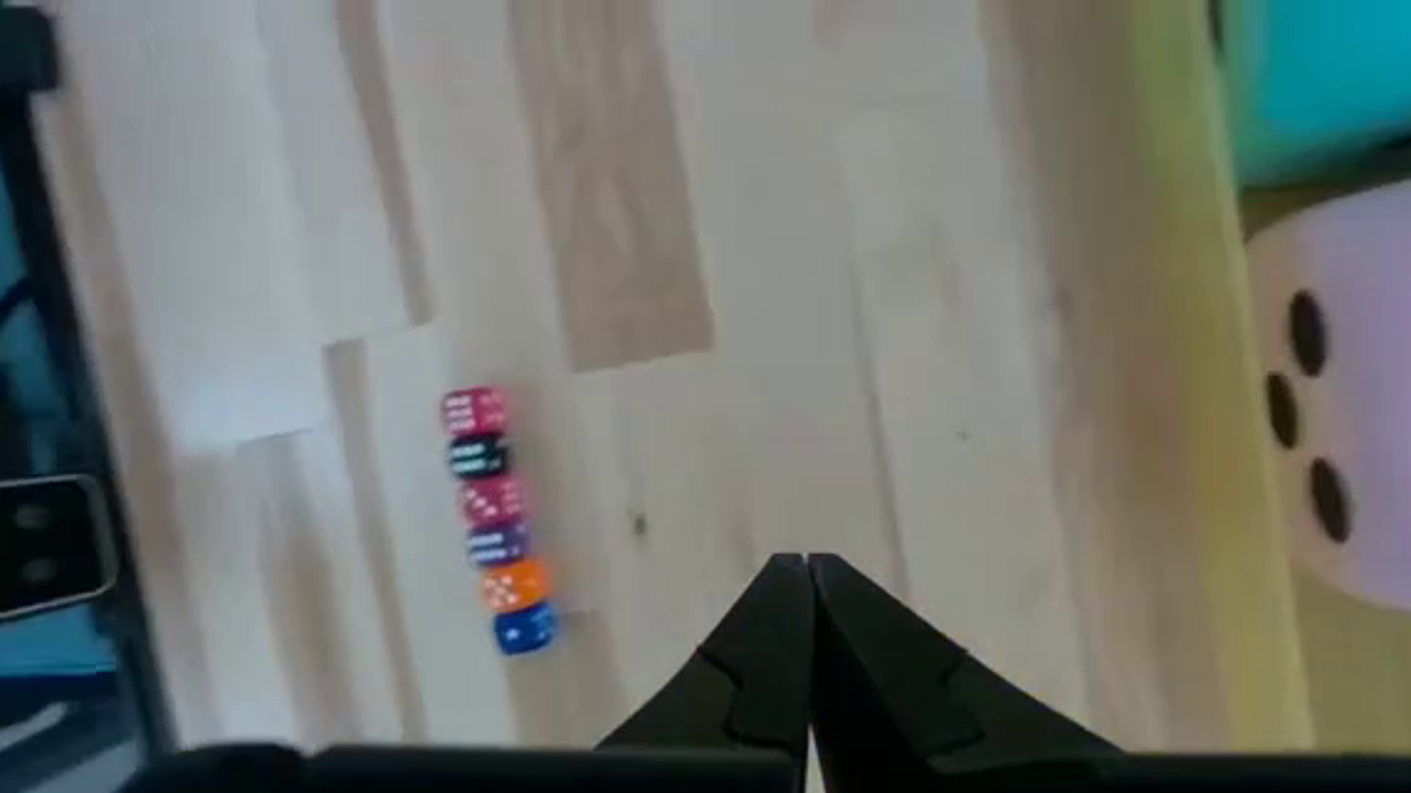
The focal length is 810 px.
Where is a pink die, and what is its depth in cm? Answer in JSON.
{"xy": [1385, 272], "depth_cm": 13.3}
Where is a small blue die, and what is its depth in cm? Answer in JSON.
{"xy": [522, 628], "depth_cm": 24.8}
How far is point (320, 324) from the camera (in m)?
0.27
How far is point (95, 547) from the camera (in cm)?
27.9
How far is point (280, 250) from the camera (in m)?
0.27
